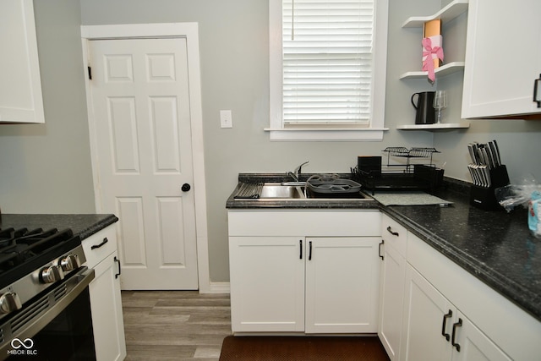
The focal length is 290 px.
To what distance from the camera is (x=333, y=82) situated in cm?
222

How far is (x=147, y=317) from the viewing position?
2.14 m

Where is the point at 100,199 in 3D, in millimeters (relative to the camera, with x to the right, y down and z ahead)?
(-1395, 159, 2383)

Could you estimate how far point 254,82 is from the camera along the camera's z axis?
2225 millimetres

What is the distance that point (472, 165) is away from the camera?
149 centimetres

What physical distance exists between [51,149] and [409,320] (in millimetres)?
2297

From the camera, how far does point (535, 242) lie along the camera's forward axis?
3.41 feet

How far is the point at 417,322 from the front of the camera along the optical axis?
1274 millimetres

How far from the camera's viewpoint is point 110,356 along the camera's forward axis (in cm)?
145

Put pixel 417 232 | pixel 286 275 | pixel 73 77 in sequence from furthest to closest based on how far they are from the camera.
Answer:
pixel 73 77
pixel 286 275
pixel 417 232

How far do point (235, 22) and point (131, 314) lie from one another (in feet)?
7.60

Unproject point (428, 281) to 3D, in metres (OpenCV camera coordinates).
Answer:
(0.64, 0.41, 1.19)

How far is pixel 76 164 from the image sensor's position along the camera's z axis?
2.14 meters

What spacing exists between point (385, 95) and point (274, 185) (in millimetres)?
1082

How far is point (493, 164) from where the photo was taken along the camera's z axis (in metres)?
1.42

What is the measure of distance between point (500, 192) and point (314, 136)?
1219 millimetres

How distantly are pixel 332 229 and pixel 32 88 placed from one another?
170cm

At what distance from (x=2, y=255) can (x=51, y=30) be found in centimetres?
170

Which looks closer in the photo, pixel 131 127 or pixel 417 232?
pixel 417 232

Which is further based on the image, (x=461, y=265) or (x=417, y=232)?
(x=417, y=232)

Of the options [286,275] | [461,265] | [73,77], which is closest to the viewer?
[461,265]

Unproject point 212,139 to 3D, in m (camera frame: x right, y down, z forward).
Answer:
(-0.46, -0.33, 2.29)

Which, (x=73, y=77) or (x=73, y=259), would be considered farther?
(x=73, y=77)
